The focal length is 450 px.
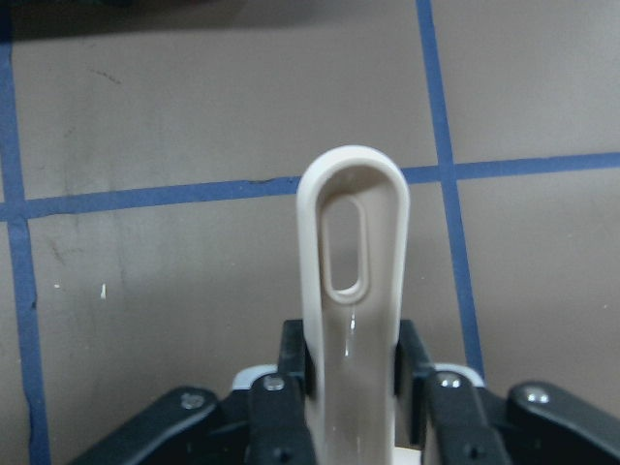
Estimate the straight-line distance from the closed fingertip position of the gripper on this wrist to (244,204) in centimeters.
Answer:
11.9

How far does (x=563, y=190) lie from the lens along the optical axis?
0.28 m

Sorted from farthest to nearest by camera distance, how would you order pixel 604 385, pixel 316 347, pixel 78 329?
pixel 604 385 > pixel 78 329 > pixel 316 347

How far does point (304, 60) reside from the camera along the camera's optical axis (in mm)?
264

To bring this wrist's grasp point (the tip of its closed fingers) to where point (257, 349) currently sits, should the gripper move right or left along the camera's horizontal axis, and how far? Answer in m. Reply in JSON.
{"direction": "left", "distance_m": 0.044}

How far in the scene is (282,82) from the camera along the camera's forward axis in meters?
0.26

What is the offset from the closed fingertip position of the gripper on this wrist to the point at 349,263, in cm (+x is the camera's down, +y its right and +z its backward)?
(-2.0, 0.6, -9.6)

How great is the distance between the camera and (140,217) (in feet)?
0.80

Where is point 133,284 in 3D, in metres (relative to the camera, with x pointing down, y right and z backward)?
(0.028, -0.098, -0.241)

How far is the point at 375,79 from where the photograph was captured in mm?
269

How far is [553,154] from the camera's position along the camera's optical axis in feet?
0.92

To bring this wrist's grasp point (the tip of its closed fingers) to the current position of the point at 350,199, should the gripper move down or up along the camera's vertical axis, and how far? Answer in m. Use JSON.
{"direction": "up", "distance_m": 0.049}

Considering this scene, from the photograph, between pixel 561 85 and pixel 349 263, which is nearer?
pixel 349 263

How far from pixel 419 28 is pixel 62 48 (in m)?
0.20

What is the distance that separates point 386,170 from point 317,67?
0.15 meters

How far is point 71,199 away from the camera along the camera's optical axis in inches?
9.45

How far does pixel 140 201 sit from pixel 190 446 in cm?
17.4

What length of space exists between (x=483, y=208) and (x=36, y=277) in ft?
0.82

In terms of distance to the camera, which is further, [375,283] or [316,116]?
[316,116]

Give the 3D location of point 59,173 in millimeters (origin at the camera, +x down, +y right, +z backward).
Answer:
(-31, -137, -240)

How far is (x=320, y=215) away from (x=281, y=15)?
0.17m

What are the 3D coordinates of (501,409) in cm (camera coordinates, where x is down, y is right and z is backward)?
(4.2, 4.3, -10.6)

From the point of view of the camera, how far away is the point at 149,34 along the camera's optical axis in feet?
0.83

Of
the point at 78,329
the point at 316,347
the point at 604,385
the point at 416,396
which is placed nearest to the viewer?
the point at 416,396

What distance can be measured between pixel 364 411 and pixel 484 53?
22.8 centimetres

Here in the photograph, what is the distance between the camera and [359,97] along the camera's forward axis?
0.27m
